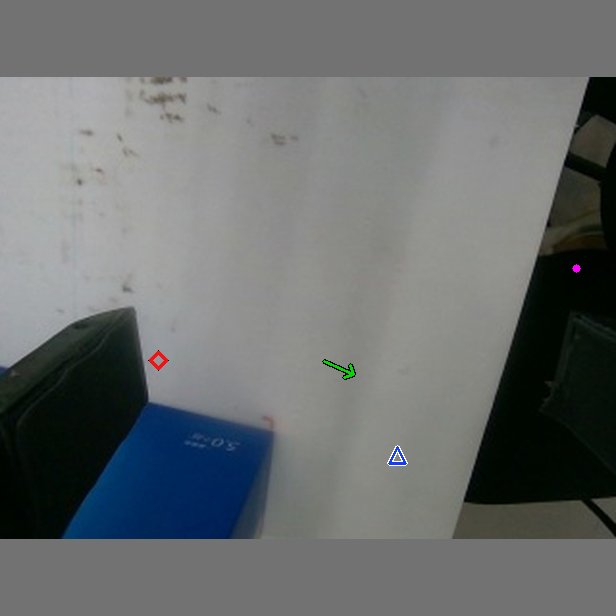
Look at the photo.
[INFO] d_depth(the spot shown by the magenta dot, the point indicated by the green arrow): 0.27 meters.
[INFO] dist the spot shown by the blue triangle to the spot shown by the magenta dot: 0.42 meters.
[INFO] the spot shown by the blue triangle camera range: 0.29 meters.
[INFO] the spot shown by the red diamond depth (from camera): 0.30 meters.
